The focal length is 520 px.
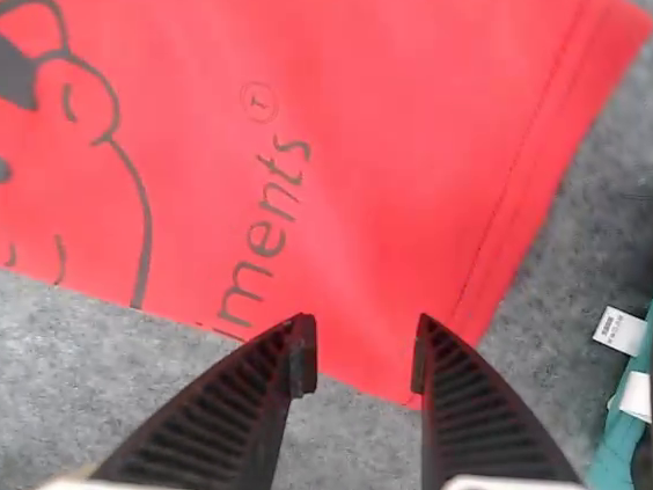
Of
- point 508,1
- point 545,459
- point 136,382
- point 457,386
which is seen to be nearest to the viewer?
point 545,459

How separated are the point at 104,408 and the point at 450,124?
0.504 ft

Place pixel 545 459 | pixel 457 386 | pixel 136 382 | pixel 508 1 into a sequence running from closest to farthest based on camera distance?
pixel 545 459
pixel 457 386
pixel 508 1
pixel 136 382

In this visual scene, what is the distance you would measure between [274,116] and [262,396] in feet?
0.286

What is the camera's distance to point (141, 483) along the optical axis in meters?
0.078

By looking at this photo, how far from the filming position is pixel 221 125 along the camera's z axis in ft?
0.514

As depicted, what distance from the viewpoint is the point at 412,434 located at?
0.663 feet

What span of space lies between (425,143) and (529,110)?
0.121ft

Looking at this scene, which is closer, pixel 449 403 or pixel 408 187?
pixel 449 403

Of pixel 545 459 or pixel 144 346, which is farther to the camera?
pixel 144 346

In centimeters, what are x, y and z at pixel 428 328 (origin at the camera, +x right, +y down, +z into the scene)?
(2.5, 2.0, 12.6)

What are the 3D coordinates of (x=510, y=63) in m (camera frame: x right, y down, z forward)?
(0.054, -0.054, 0.155)

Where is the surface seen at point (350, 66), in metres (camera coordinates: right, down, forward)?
(0.007, -0.052, 0.154)

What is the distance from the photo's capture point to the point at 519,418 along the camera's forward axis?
0.304ft

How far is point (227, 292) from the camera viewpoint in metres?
0.174

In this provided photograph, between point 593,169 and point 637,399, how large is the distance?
76 millimetres

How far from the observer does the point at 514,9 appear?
15.1 centimetres

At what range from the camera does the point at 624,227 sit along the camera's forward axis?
0.599 ft

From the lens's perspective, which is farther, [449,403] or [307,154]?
[307,154]

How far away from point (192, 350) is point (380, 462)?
84 millimetres

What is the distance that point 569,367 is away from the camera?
0.649ft

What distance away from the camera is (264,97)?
0.510ft

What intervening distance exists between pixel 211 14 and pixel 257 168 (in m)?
0.045
